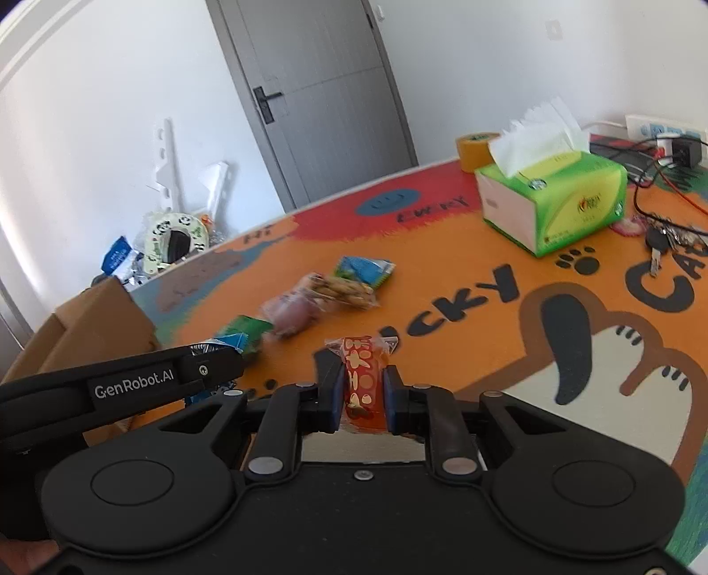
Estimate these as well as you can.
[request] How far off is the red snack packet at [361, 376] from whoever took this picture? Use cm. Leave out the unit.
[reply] 12.2
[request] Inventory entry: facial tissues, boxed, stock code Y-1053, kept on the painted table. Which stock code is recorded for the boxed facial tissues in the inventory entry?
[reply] The recorded stock code is Y-1053.
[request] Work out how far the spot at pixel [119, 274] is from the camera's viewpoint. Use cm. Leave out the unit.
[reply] 165.9
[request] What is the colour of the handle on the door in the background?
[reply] The door handle is black.
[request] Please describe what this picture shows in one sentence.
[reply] A black gripper holds a small wrapped packet over a colourfully painted table on which other small packets, a tissue box, a roll of tape and some keys are lying.
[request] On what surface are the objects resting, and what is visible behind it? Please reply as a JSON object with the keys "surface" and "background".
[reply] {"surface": "a table with a colourful painted design", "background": "a white wall and a grey door"}
